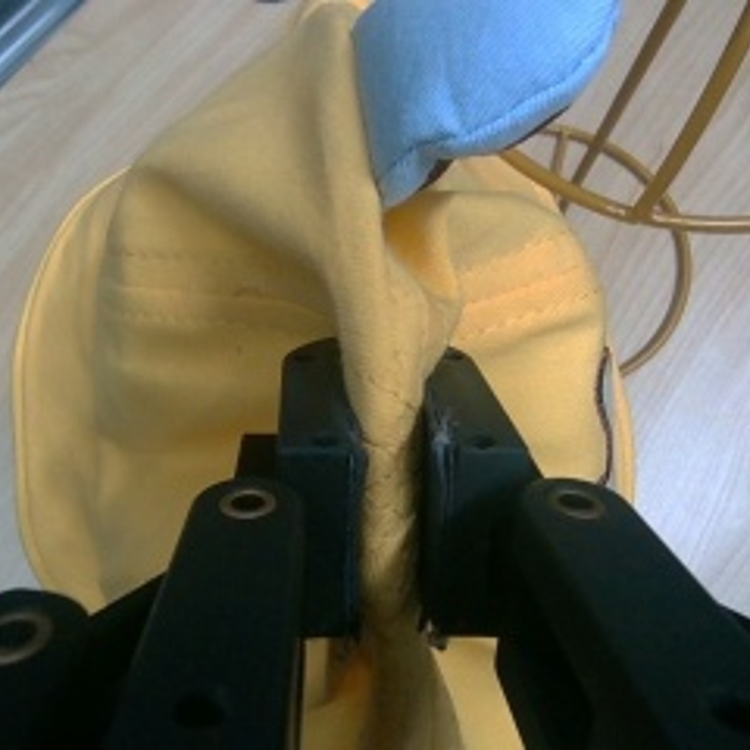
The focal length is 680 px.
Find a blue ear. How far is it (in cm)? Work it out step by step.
Location: (467, 73)
Edge pixels: (360, 103), (573, 103)
Size in the image = 573 − 360 = 213 px
Actual size ≈ 2.8 cm
Distance = focal length × actual size ÷ size in the image = 680 × 2.8 ÷ 213 = 8.9 cm
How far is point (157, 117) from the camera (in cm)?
40.0
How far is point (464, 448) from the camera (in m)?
0.080
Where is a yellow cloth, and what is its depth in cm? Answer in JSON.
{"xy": [210, 295], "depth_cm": 13.3}
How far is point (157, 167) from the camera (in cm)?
12.7
